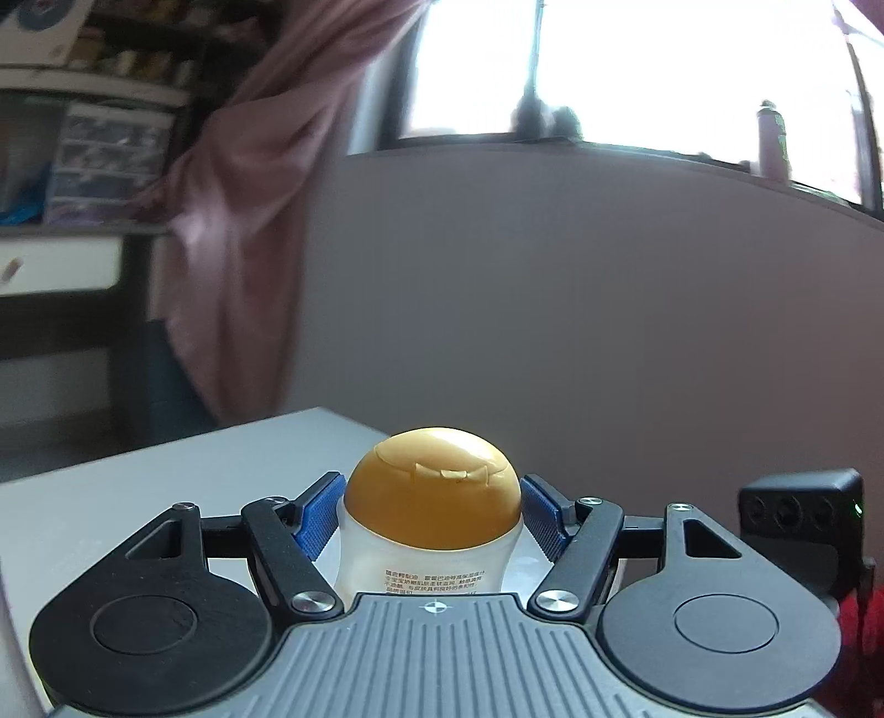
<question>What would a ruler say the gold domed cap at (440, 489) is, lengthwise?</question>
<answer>Estimated 5.6 cm.</answer>
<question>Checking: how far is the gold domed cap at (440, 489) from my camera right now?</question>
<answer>Approximately 11.5 cm.</answer>
